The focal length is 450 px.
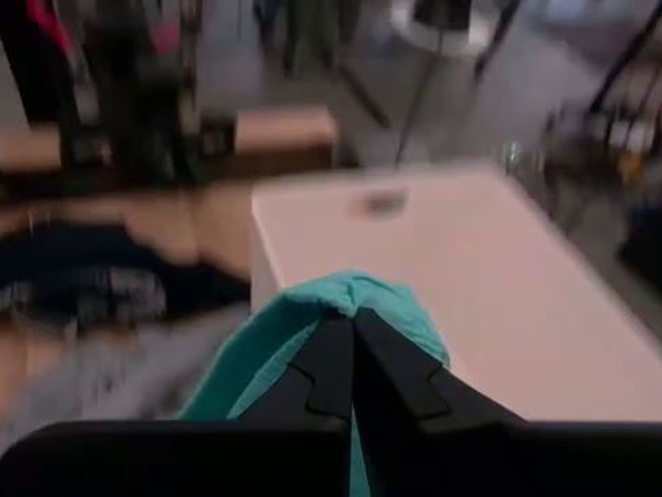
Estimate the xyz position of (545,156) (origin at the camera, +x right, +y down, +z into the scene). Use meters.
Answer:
(1.093, -0.469, 2.345)

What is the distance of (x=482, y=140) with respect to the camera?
2364 mm

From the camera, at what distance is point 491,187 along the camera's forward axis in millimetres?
521

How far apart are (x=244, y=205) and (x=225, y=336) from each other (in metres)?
0.317

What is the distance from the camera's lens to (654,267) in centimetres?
187.2

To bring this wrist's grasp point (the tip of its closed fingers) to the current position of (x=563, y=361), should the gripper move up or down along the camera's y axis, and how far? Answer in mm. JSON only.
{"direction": "down", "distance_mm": 98}

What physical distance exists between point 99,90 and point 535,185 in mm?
2111

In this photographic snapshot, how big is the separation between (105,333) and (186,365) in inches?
6.43

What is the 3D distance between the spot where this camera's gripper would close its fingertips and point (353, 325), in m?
0.015

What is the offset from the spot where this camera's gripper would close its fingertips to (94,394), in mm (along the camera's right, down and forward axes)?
(-240, 126, 319)

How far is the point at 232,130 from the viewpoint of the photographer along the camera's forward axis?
1.716 feet

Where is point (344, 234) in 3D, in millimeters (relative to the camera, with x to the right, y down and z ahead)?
(14, -16, 504)

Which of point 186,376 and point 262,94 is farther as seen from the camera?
point 262,94

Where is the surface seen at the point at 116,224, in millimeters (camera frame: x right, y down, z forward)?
(-296, -33, 598)

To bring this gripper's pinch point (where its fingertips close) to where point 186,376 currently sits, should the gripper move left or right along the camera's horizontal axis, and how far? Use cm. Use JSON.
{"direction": "left", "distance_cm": 14.1}

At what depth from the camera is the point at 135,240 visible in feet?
1.865

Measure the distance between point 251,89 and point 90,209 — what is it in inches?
70.89

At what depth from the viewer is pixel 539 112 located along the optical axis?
2691 millimetres

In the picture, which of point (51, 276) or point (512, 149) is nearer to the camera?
point (51, 276)

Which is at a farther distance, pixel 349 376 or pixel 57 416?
pixel 57 416

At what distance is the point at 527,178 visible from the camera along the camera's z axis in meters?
2.205

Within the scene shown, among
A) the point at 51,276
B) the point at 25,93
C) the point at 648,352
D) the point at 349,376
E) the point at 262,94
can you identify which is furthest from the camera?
the point at 262,94

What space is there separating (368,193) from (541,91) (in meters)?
2.871

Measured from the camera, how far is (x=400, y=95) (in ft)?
8.308

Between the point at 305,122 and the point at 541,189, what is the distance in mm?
1651

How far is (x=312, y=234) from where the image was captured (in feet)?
1.581

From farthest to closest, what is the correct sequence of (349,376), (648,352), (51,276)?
(51,276), (648,352), (349,376)
